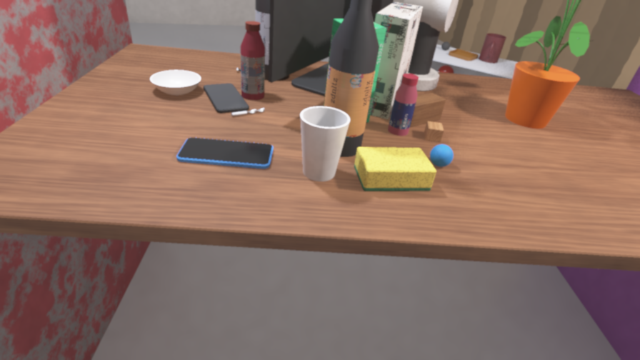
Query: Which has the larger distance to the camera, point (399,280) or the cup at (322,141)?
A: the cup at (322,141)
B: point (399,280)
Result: B
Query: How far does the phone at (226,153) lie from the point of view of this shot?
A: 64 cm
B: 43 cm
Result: A
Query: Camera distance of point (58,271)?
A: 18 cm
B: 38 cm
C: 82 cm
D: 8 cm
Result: C
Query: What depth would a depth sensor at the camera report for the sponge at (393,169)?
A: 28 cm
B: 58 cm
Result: B
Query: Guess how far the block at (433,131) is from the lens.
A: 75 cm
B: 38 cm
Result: A
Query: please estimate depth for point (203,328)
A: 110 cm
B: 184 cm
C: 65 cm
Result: A
